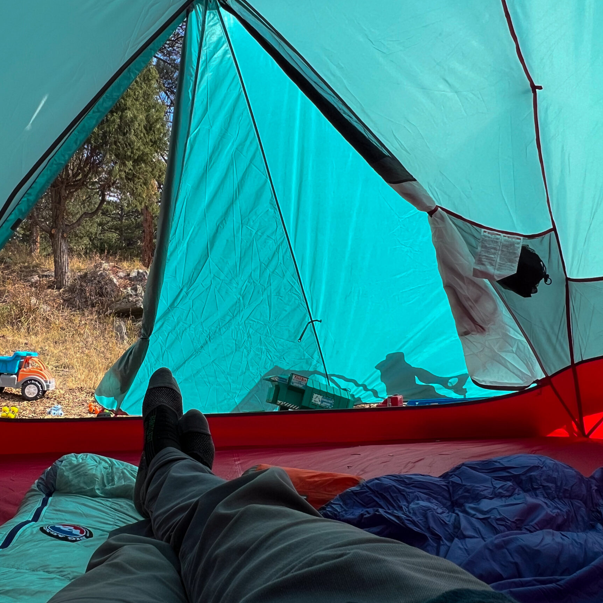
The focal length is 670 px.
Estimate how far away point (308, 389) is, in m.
2.699
